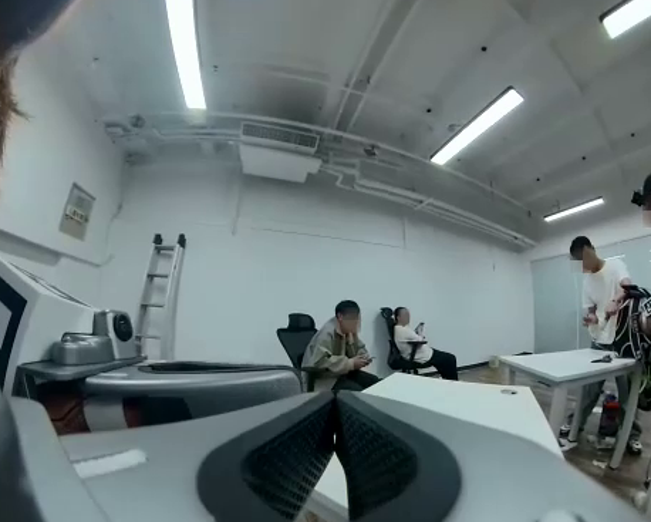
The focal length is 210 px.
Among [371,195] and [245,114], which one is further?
[371,195]

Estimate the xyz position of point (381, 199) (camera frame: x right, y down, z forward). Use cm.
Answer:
(84.6, -94.6, 320.4)

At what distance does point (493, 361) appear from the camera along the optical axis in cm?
288.1

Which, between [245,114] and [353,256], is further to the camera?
[353,256]

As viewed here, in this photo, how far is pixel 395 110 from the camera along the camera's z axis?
2.346 metres

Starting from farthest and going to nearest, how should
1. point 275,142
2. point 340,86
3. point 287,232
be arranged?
point 287,232, point 275,142, point 340,86

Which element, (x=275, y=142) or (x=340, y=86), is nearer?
(x=340, y=86)

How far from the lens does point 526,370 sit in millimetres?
760

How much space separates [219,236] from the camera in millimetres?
2475

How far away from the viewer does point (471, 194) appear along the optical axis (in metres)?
3.469

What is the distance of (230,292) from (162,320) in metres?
0.798

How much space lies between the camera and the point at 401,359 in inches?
91.50

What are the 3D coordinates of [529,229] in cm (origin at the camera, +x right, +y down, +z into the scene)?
(464.2, -85.6, 379.1)

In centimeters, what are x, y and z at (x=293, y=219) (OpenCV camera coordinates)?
(-41.1, -53.2, 276.4)

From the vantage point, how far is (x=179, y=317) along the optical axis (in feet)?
7.050

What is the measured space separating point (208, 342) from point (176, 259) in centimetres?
98.3

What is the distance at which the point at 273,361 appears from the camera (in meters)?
2.298

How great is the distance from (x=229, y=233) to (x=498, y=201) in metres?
4.571

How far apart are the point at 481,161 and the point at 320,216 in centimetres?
283.7

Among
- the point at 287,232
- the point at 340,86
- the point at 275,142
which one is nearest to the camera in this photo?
the point at 340,86

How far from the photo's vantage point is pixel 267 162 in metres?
2.397

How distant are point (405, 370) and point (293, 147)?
2.877m

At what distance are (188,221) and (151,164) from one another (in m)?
1.081
